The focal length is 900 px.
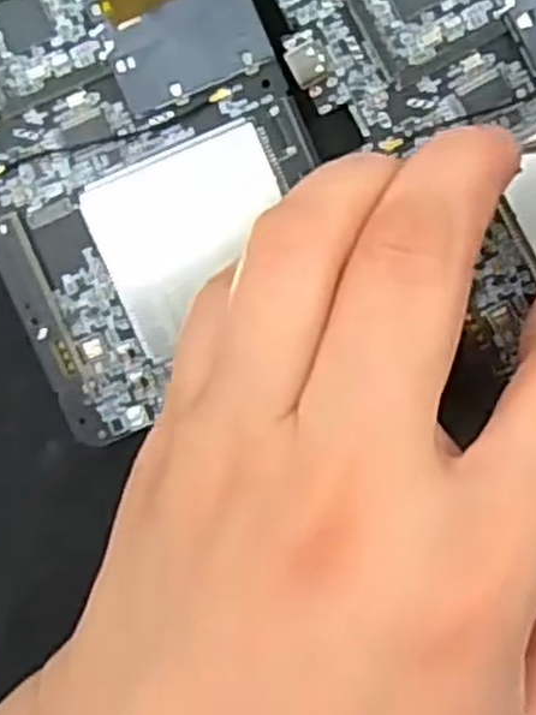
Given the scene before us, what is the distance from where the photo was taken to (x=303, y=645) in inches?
5.40

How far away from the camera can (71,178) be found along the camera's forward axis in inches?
7.46

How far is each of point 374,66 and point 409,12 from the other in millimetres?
13

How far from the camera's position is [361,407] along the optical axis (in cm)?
13.9

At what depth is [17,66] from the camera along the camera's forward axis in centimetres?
18.5

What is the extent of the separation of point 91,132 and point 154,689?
0.109 meters

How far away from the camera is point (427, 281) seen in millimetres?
141

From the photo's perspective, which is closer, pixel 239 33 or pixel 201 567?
pixel 201 567

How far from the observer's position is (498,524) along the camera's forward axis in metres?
0.137

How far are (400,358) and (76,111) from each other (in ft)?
0.307

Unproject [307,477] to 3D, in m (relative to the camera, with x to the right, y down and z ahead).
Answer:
(0.006, 0.018, 0.140)

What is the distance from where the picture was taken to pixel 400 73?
0.591 ft

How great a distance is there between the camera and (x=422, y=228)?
142 millimetres

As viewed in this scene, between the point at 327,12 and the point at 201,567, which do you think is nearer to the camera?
the point at 201,567

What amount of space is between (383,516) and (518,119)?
0.093 metres

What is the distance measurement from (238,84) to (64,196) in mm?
44

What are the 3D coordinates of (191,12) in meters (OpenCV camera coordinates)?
(-0.016, -0.071, 0.178)

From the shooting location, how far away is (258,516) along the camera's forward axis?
0.466ft

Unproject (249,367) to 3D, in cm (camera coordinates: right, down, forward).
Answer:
(-0.3, 0.1, 15.0)

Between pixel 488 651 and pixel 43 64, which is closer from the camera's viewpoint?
pixel 488 651
